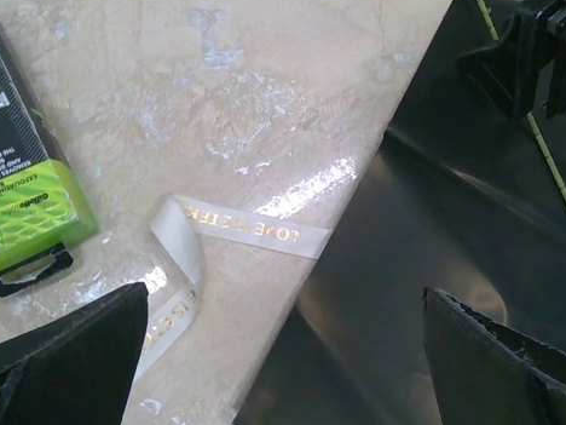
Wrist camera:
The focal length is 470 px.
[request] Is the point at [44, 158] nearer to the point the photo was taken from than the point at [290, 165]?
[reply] yes
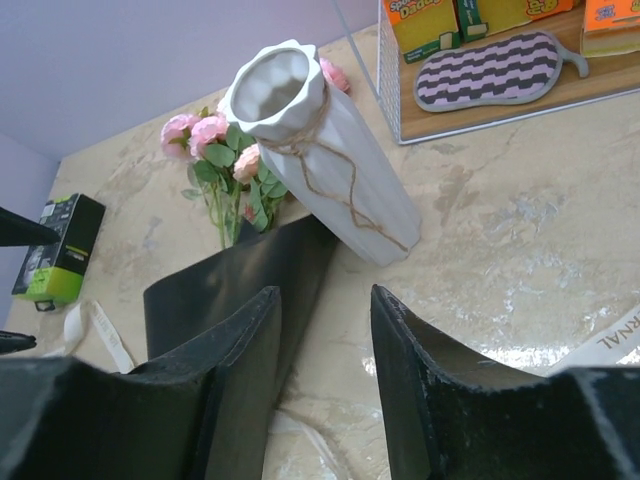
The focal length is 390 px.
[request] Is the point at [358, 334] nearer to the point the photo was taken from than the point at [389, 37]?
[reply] yes
